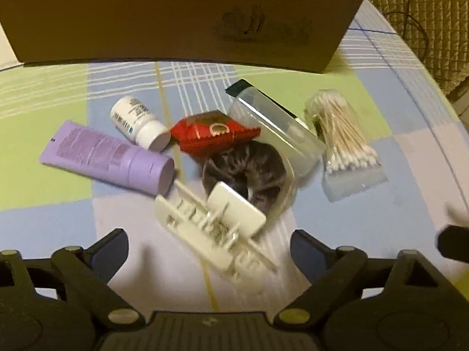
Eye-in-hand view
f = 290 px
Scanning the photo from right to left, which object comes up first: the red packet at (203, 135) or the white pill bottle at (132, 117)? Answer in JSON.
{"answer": "the red packet"}
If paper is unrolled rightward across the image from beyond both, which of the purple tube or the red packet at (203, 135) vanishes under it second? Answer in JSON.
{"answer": "the red packet"}
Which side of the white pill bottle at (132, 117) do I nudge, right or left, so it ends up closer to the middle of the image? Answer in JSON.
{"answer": "left"}
